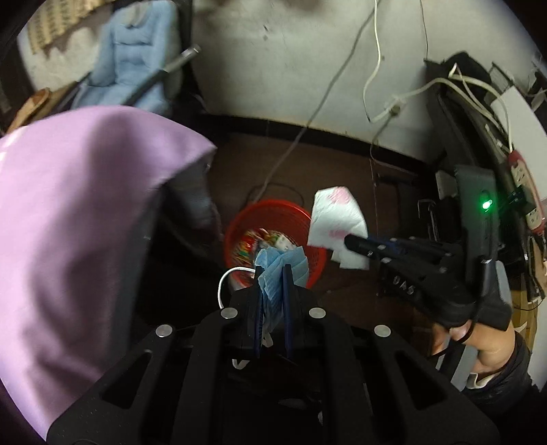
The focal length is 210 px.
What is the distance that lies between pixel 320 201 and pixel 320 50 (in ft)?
2.41

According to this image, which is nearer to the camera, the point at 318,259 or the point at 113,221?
the point at 113,221

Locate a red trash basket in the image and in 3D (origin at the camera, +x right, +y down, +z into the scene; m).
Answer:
[274, 212], at (0.000, -0.016, 0.490)

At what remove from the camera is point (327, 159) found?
106.4 cm

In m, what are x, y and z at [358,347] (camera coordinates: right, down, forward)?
(0.030, 0.046, 0.062)

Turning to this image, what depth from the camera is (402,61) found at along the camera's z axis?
0.52 metres

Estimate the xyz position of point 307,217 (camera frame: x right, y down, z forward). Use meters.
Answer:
(0.071, -0.005, 0.450)

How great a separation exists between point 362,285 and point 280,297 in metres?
0.84

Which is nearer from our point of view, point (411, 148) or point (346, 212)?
point (346, 212)

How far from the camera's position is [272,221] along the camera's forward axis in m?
0.53

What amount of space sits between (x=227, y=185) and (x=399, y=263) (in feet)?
2.93

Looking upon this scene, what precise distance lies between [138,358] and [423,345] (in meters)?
1.17

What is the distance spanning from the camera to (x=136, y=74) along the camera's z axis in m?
0.47

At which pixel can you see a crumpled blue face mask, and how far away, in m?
(271,280), 0.108 m

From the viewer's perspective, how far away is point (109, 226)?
0.11 m

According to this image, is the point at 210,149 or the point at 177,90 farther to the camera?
the point at 177,90

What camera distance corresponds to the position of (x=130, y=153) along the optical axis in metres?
0.12

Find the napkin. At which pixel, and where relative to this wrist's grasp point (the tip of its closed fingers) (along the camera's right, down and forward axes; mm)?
(337,216), offset (63, -38, 72)

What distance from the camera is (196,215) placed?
264mm

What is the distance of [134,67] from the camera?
0.46 m

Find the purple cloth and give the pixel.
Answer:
(79, 212)
